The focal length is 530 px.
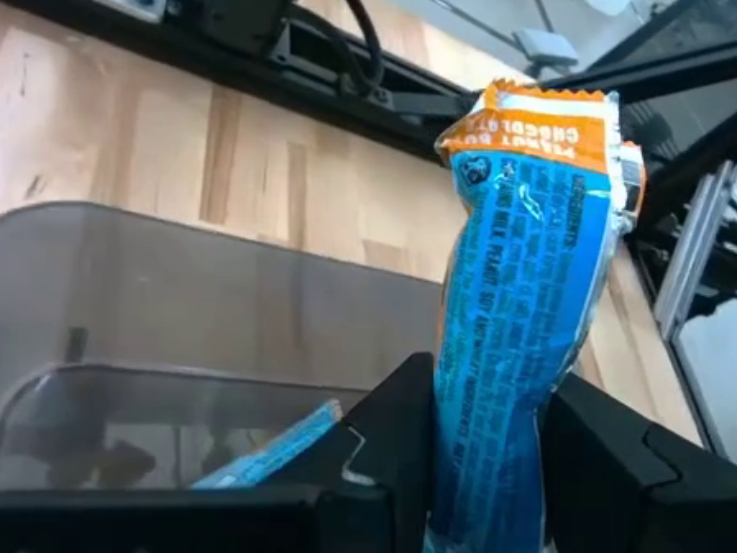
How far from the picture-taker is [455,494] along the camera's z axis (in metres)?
0.085

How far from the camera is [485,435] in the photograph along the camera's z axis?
3.23 inches

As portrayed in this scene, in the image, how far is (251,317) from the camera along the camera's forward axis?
242 millimetres

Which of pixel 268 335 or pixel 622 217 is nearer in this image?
pixel 622 217

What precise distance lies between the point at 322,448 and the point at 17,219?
0.200 meters

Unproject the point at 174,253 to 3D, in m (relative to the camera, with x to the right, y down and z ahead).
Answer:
(-0.082, -0.010, 0.240)

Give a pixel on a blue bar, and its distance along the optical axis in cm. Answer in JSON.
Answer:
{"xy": [526, 296], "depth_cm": 7.8}

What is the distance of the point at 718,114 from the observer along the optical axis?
15.40 inches

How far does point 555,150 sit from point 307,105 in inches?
10.48

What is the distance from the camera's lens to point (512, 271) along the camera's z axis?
78 millimetres

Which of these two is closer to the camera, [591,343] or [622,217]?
[622,217]

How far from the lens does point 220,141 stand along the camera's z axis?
0.936 feet

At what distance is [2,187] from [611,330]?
1.204 feet

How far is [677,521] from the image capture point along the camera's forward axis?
48 mm

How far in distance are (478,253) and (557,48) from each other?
61.05 inches

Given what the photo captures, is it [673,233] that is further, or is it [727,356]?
[727,356]

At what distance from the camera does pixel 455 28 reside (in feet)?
8.042

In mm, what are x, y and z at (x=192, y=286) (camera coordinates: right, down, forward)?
(-74, 4, 236)
